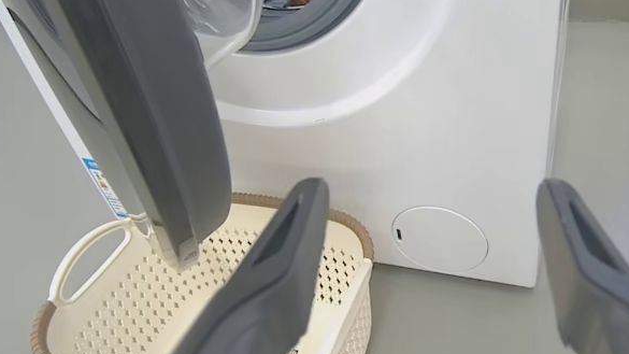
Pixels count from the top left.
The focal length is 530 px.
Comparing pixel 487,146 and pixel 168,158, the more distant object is pixel 487,146.
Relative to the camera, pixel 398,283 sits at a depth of 0.614 meters.
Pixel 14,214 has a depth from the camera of 0.863 meters.
